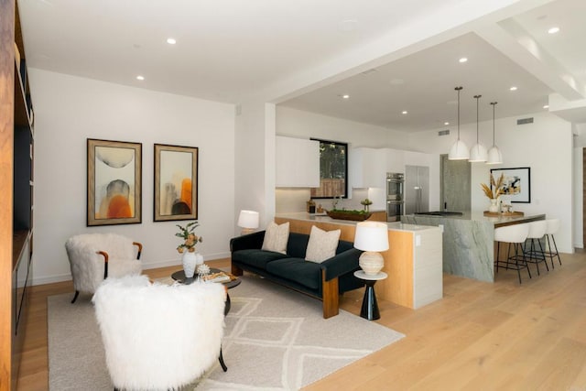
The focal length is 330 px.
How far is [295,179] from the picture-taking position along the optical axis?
6.64m

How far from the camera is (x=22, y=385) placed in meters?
2.42

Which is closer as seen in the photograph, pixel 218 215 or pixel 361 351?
pixel 361 351

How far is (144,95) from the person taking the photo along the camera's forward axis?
567 cm

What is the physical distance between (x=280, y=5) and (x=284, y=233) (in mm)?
3018

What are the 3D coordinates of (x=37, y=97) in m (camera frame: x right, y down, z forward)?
(-3.65, -1.40, 4.79)

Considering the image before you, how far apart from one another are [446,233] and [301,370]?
3846 mm

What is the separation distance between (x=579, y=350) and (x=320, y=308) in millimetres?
2383

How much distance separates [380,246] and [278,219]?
2689 mm

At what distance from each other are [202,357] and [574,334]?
345 centimetres

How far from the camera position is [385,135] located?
9.07 meters

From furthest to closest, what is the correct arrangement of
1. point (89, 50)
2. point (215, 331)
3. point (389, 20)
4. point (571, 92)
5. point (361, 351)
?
point (571, 92)
point (89, 50)
point (389, 20)
point (361, 351)
point (215, 331)

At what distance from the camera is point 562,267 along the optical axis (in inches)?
230

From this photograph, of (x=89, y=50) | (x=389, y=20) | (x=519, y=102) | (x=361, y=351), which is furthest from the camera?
(x=519, y=102)

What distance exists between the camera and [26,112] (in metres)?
3.16

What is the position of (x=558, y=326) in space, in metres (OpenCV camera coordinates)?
(2.68, 1.33, 3.39)

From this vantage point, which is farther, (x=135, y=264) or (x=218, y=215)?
(x=218, y=215)

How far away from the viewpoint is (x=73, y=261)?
4.01m

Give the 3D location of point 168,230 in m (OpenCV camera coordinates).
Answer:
(-2.22, 0.62, 5.94)

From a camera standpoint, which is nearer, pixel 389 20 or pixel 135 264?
pixel 389 20

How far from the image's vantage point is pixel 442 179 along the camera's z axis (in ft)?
30.6

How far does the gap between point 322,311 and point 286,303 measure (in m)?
0.52

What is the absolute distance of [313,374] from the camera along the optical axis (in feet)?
8.27
